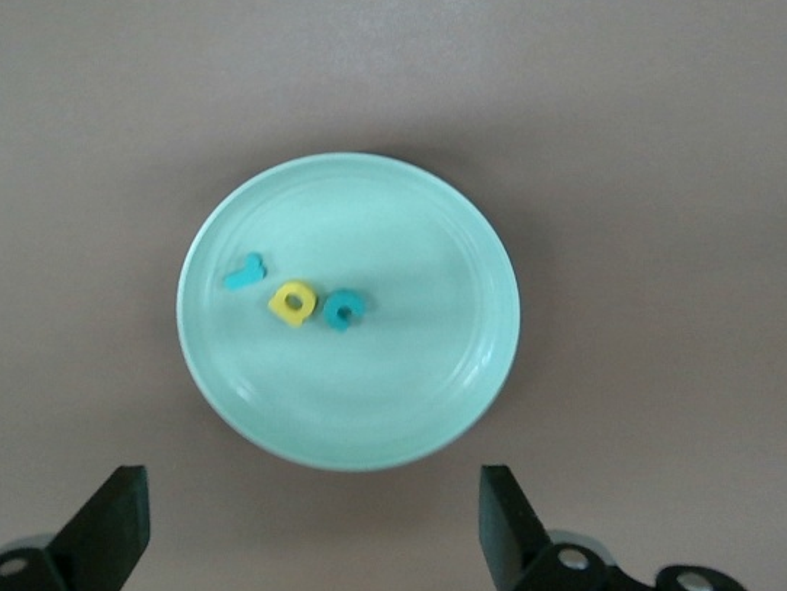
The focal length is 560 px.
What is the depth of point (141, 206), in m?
0.331
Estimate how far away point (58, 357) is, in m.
0.363
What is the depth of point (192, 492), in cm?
39.2
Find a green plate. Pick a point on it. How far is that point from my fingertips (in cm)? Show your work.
Where the fingertips would meet: at (316, 477), depth ~ 16.4 cm
Green plate: at (373, 395), depth ~ 35.3 cm
Forward = object depth - fingertip depth = 35.3 - 16.4 = 18.9 cm
Right of the fingertips ~ 2.4 cm
Down from the fingertips ~ 2.0 cm
Total distance = sqrt(forward**2 + right**2 + down**2) = sqrt(18.9**2 + 2.4**2 + 2.0**2) = 19.2 cm
